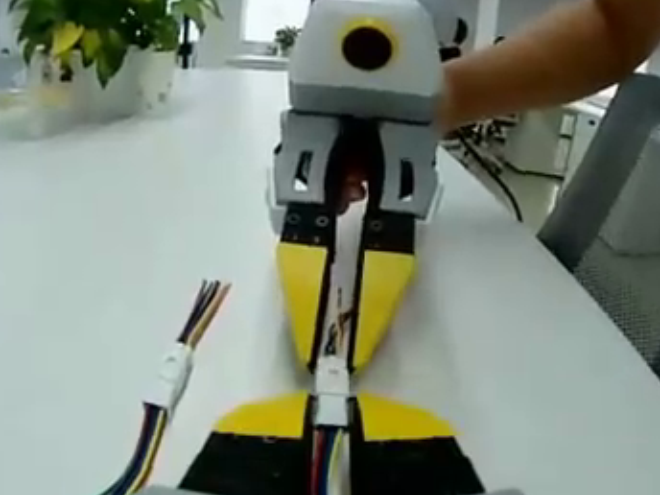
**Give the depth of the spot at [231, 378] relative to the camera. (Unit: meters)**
The spot at [231, 378] sits about 0.163 m away.

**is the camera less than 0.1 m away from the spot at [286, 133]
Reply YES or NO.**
NO

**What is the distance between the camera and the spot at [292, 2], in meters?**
The spot at [292, 2] sits about 4.842 m away.

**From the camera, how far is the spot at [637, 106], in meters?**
Looks like 0.238 m.

